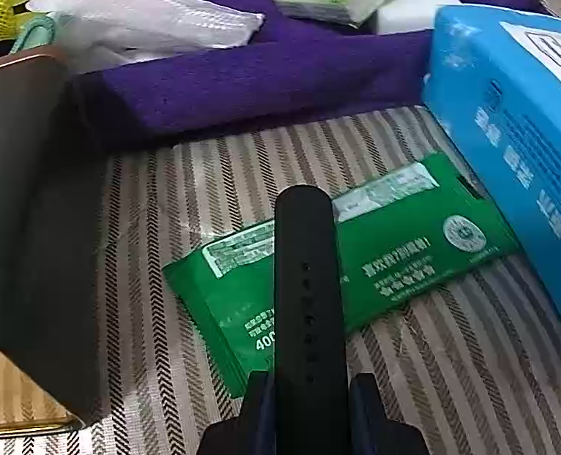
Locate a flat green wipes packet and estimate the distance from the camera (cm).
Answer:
(392, 246), 15.4 cm

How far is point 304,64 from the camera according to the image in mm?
179

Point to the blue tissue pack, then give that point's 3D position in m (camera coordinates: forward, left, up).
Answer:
(559, 173), at (0.123, -0.088, 0.019)

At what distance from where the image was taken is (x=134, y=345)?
0.133 metres

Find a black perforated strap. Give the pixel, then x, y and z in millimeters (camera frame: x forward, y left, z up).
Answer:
(306, 306), at (134, -8, -24)

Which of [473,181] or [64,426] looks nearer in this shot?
[64,426]

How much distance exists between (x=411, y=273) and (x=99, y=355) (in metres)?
0.106

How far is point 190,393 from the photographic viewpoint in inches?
4.83

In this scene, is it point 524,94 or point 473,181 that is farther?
point 473,181

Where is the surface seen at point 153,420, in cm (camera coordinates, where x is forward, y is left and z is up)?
(11.7, 3.7, -5.4)

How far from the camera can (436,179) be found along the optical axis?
17.5 centimetres

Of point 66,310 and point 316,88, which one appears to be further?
point 316,88

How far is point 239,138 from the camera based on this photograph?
19.6 centimetres

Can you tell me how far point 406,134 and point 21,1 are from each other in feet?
0.682

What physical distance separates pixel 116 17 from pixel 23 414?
0.164 meters

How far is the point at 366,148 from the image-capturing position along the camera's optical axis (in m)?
0.193

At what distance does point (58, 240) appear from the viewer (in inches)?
4.56

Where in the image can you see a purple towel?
(259,86)

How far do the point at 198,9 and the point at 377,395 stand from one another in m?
0.198

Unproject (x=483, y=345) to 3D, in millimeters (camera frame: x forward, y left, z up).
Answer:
(131, -65, -37)

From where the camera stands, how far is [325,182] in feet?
0.587
